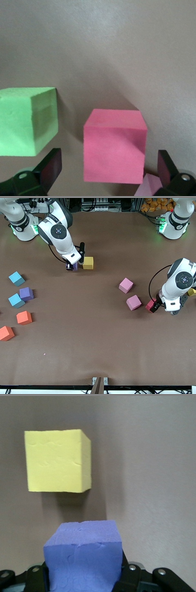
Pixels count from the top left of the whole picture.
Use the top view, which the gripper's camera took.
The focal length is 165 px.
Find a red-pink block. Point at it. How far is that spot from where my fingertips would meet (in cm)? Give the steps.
Where the fingertips would meet: at (109, 158), depth ≈ 16.4 cm
Red-pink block: at (114, 146), depth ≈ 15.5 cm
Ahead = object depth − fingertip depth = 15.5 − 16.4 = -0.9 cm
Right of the fingertips ≈ 0.5 cm
Down from the fingertips ≈ -1.5 cm
Distance = √(ahead² + right² + down²) = √((-0.9)² + 0.5² + (-1.5)²) = 1.8 cm
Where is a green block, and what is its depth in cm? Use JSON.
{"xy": [19, 121], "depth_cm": 15.2}
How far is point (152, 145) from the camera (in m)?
0.220
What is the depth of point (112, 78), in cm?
20.4
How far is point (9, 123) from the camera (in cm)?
15.2
